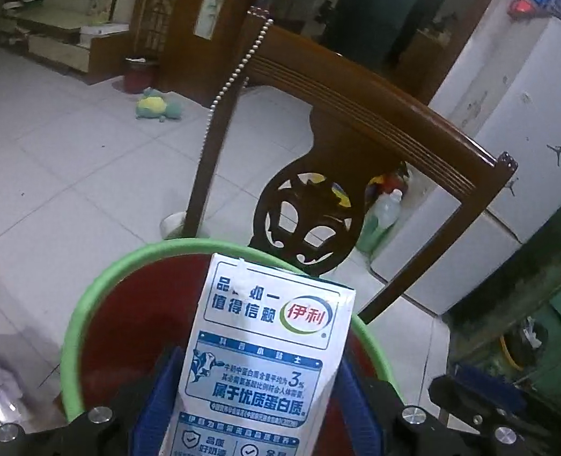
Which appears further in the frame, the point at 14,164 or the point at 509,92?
the point at 14,164

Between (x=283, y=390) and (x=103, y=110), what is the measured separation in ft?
6.962

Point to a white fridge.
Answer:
(541, 133)

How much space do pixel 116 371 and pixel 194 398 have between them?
0.553ft

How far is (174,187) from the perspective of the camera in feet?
4.854

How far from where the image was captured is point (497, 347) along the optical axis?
1.219m

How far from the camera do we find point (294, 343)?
0.338 feet

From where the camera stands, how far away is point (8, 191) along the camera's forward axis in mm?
1109

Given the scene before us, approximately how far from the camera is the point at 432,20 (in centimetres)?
267.4

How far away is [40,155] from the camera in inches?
51.89

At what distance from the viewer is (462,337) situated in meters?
1.437

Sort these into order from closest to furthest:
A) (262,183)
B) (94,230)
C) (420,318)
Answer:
(94,230)
(420,318)
(262,183)

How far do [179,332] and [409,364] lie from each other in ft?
4.205

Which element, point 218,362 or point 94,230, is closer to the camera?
point 218,362

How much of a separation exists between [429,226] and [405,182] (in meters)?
0.390

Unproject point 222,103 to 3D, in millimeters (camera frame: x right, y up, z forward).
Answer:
(-79, 179, 443)

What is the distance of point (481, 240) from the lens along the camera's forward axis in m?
1.240

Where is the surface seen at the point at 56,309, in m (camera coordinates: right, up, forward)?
(-0.743, -0.251, 0.886)
